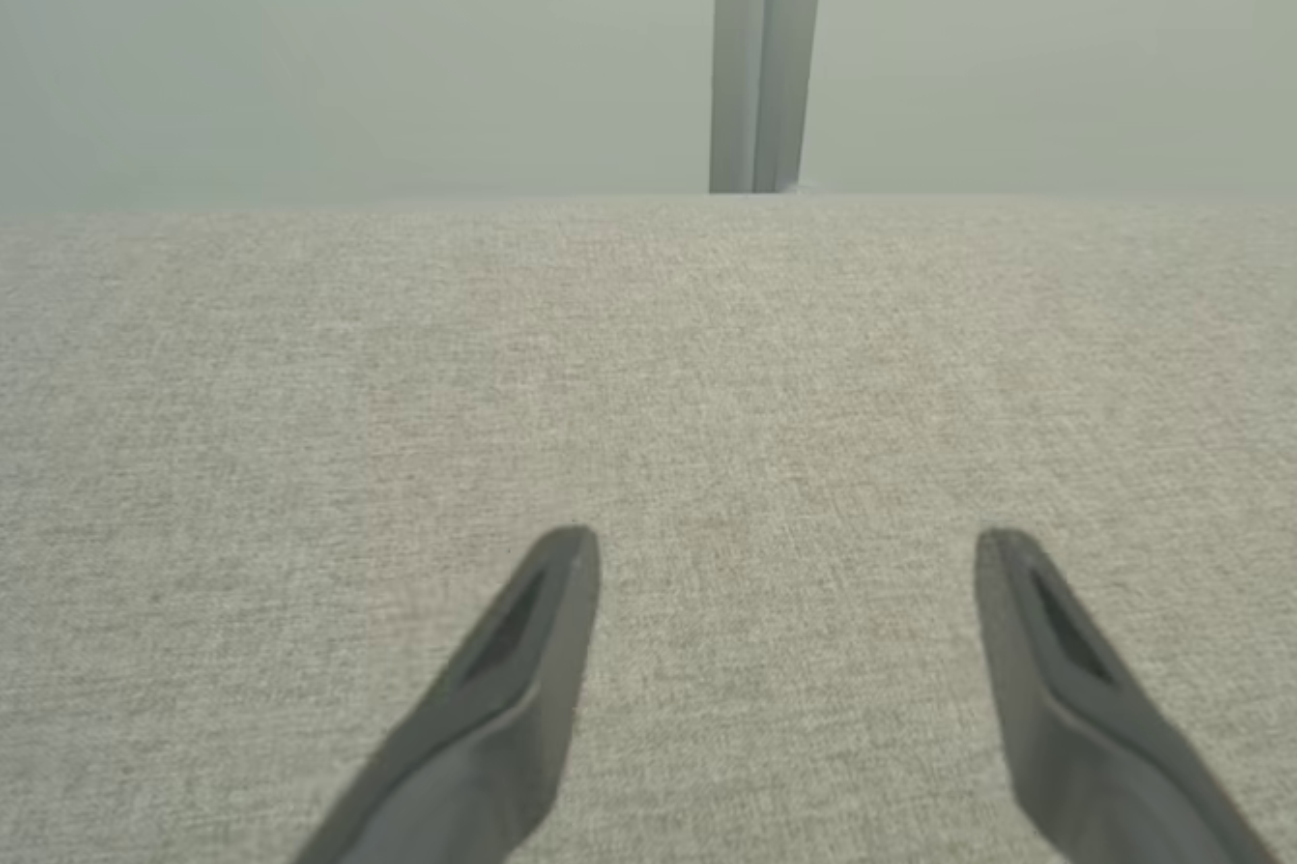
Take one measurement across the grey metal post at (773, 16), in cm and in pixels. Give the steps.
Real span ≈ 6.3 cm
Edge pixels: (713, 14), (814, 19)
Apparent span = √((814 - 713)² + (19 - 14)²) = 101 px
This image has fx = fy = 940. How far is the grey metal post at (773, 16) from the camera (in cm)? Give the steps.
Distance = focal length × real span / apparent span = 940 × 6.3 / 101 = 58.6 cm
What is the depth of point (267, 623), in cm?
16.5
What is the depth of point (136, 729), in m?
0.15
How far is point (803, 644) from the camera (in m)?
0.17
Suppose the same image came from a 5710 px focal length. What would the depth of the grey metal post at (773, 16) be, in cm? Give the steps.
Distance = focal length × real span / apparent span = 5710 × 6.3 / 101 = 356.2 cm
